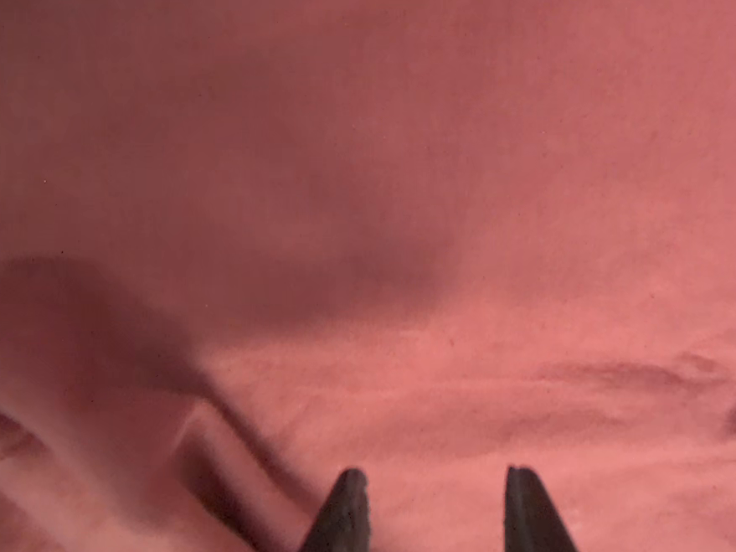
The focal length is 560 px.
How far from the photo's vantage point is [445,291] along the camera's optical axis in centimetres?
12.2

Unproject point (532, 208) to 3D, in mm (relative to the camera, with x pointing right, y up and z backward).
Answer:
(35, 13, -114)

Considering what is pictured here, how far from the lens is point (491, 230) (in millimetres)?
116

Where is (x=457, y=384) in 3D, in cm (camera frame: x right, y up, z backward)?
(2.1, -2.2, -13.2)

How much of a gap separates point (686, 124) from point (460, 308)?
6.0 cm

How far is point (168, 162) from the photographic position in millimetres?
107

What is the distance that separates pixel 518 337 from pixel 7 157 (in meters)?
0.104

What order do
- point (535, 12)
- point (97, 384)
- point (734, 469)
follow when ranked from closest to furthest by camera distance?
point (535, 12) < point (97, 384) < point (734, 469)

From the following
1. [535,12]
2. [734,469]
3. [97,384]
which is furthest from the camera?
[734,469]

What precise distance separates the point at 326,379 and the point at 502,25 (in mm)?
78

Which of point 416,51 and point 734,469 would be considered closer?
point 416,51

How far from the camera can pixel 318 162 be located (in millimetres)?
108

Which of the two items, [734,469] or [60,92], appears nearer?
[60,92]

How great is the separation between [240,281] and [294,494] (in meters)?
0.052

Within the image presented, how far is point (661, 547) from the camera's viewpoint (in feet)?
0.518

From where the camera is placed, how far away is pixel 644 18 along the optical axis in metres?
0.098

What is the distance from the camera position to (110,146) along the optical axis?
106 mm

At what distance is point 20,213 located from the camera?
0.364 ft

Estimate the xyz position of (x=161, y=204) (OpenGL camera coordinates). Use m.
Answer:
(-0.038, 0.013, -0.111)

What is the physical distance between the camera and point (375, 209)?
113 millimetres

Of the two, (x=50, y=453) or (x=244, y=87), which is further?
(x=50, y=453)

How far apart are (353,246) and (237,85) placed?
3.6 centimetres

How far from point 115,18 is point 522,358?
0.102m
